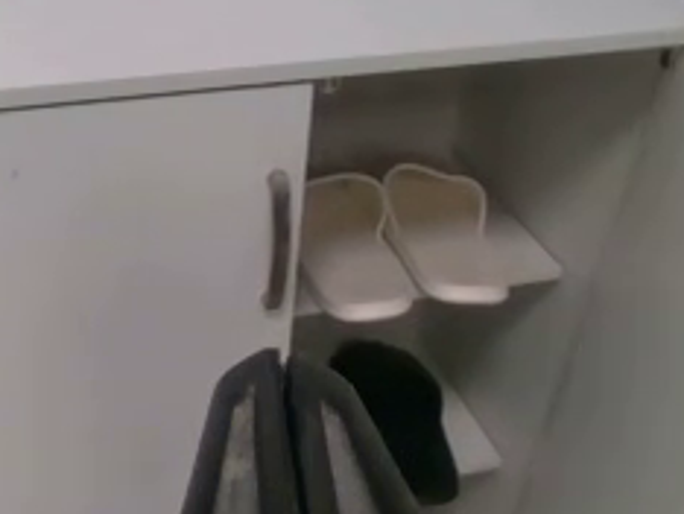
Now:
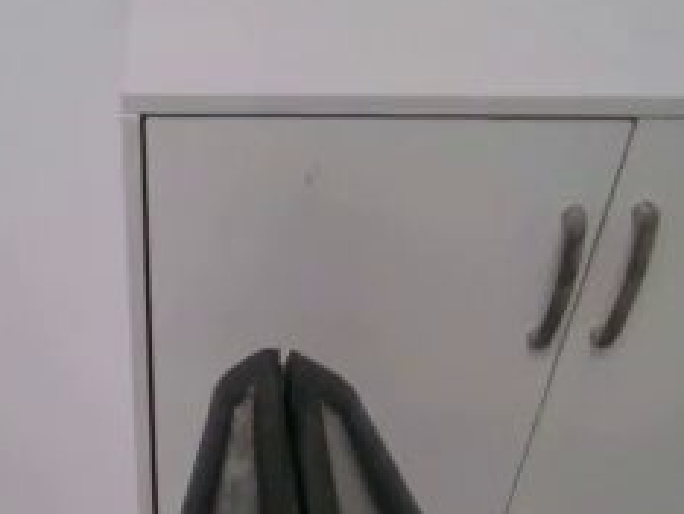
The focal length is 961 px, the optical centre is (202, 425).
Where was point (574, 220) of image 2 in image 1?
[279, 184]
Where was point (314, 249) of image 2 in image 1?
[34, 242]
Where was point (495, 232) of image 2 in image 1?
[207, 204]
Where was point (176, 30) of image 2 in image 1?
out of view
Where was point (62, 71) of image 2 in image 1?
out of view
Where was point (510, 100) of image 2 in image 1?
[193, 76]
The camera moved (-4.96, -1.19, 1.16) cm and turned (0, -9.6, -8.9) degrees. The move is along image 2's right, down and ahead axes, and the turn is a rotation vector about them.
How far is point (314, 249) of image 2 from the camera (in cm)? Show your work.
Same point in image 1: (34, 242)
Lens distortion: small
Corrected for the turn = (34, 242) rotated by (0, 9.6, 8.9) degrees = (226, 233)
Shift in x = 226 - 314 = -88 px
Pixels from centre = 226 - 202 = 24 px
Depth = (focal length · move right - pixels from centre · move ahead) / shift = (961 · (-4.96) - 24 · 1.16) / (-88) = (-4766.56 - 27.84) / (-88) = -4794.4 / (-88) = 54.5 cm
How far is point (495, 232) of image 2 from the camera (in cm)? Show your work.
Same point in image 1: (207, 204)
Lens distortion: small
Corrected for the turn = (207, 204) rotated by (0, 9.6, 8.9) degrees = (404, 216)
Shift in x = 404 - 495 = -91 px
Pixels from centre = 404 - 202 = 202 px
Depth = (focal length · move right - pixels from centre · move ahead) / shift = (961 · (-4.96) - 202 · 1.16) / (-91) = (-4766.56 - 234.32) / (-91) = -5000.88 / (-91) = 55.0 cm
